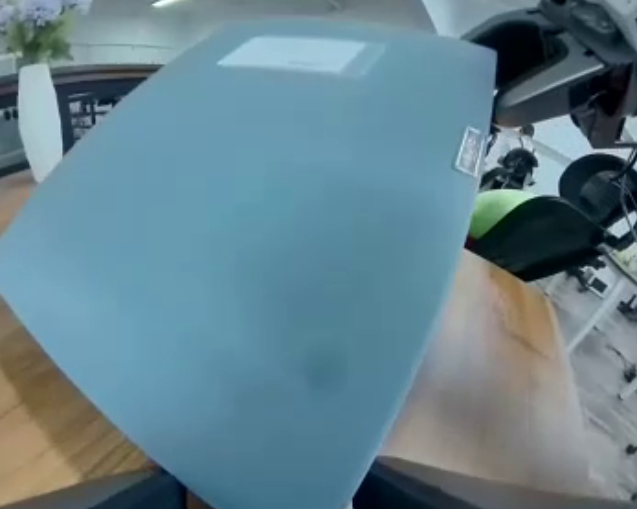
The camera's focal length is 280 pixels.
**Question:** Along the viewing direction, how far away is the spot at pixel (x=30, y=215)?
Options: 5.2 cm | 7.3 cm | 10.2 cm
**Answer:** 10.2 cm

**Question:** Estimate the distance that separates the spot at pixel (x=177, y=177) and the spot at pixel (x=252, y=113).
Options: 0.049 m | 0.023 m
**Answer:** 0.049 m

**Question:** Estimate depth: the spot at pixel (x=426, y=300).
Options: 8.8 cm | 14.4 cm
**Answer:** 8.8 cm

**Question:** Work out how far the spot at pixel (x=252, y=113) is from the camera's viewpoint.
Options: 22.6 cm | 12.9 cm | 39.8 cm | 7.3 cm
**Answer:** 12.9 cm

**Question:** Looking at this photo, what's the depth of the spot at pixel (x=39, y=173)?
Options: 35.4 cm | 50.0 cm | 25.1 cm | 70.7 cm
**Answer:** 35.4 cm

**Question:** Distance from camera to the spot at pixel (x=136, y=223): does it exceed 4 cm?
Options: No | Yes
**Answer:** Yes

